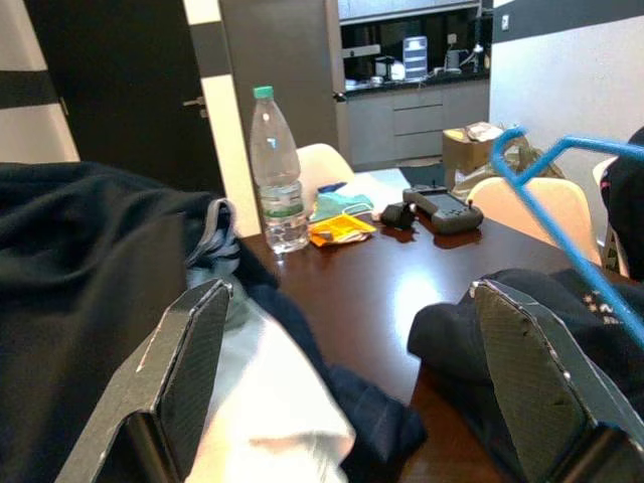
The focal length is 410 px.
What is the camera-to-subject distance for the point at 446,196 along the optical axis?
821 millimetres

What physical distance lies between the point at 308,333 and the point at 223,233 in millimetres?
123

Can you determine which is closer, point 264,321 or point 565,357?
point 565,357

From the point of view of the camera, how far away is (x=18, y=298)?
178 mm

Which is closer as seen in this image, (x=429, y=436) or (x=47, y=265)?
(x=47, y=265)

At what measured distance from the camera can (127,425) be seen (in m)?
0.065

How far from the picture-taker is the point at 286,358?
24.2cm

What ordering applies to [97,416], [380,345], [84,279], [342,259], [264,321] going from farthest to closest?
[342,259] > [380,345] > [264,321] > [84,279] > [97,416]

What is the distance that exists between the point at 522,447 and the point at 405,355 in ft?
1.206

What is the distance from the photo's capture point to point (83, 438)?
0.063 meters

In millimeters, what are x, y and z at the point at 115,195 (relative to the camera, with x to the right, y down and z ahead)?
(-116, -23, 232)

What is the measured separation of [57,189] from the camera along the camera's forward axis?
22.9 cm

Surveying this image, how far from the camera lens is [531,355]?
0.083 m

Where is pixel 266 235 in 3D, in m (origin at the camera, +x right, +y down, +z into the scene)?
(-0.104, 0.000, 0.774)

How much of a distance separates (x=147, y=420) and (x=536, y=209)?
0.774ft

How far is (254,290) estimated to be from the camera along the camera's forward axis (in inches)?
12.24

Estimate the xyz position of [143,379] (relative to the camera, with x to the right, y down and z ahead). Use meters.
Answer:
(-0.031, 0.025, 0.072)

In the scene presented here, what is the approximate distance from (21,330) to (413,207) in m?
0.740

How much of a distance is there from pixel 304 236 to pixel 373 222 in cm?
15.5

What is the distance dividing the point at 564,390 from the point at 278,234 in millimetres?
686

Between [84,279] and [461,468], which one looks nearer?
[84,279]

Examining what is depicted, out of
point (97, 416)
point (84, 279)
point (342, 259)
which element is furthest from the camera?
point (342, 259)

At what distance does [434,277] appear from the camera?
59.1cm
